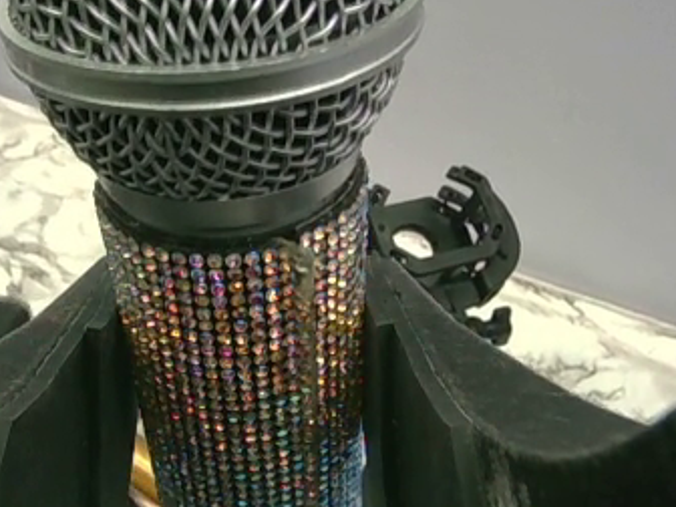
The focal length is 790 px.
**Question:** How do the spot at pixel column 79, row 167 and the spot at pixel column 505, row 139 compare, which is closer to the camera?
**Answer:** The spot at pixel column 505, row 139

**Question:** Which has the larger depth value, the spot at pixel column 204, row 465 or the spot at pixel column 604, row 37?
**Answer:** The spot at pixel column 604, row 37

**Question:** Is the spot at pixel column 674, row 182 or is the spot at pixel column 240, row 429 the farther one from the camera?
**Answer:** The spot at pixel column 674, row 182

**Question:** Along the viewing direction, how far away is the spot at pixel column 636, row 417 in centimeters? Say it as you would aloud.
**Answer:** Sixty-five centimetres

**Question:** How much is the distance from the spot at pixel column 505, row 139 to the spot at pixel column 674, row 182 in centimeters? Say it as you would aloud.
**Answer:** Fourteen centimetres

